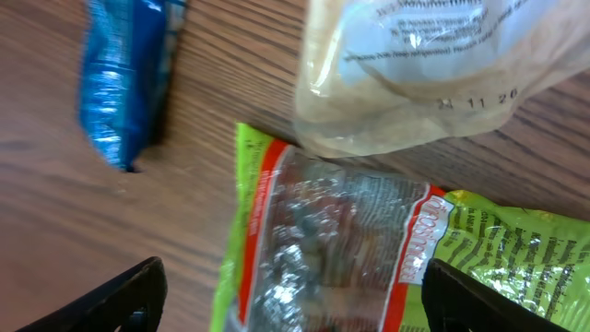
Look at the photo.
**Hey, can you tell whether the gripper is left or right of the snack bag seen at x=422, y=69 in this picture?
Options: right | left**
left

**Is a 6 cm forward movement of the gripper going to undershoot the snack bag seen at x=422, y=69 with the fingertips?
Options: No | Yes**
No

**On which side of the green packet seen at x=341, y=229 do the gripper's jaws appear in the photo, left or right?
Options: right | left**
left

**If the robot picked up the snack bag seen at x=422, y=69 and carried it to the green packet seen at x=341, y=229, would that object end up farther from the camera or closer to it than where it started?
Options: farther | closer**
farther

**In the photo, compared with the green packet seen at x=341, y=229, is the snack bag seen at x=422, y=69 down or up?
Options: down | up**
up

